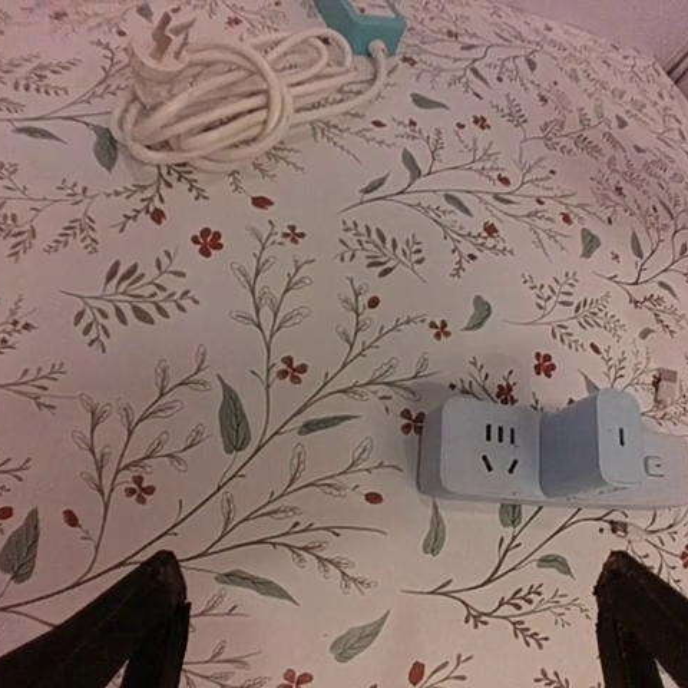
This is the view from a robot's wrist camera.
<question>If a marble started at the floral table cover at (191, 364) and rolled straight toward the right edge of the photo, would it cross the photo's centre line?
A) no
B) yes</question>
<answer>B) yes</answer>
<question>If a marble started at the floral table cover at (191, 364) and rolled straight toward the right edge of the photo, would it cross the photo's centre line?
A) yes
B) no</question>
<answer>A) yes</answer>
